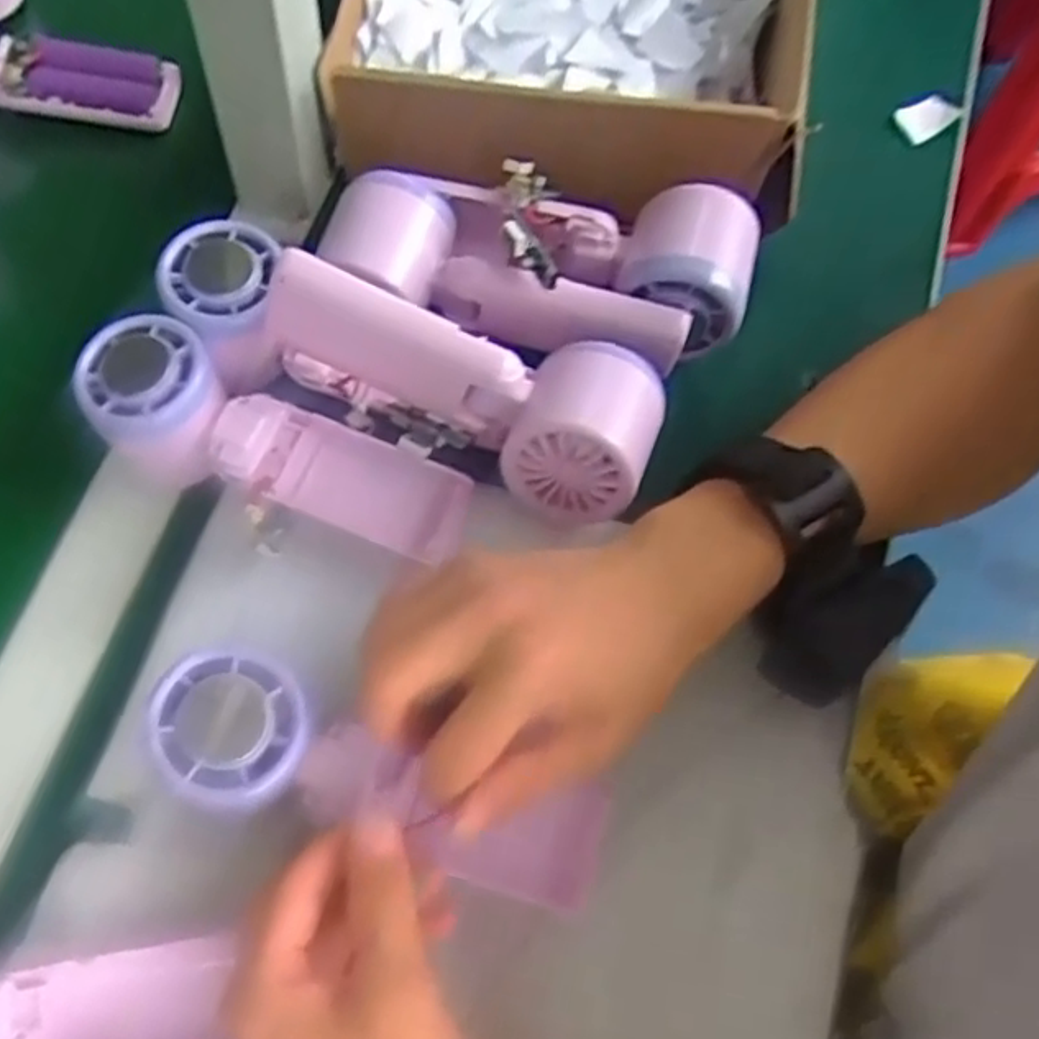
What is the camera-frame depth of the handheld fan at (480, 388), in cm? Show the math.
Opposite edges: (267, 330), (653, 445)
True size parallel to the image plane: about 16.2 cm
Size in pixels = sqrt((653 - 267)^2 + (445 - 330)^2) = 403 px
Focal length: about 930 px
Depth = focal length * true size / size in pixels = 930 * 16.2 / 403 = 37.4 cm
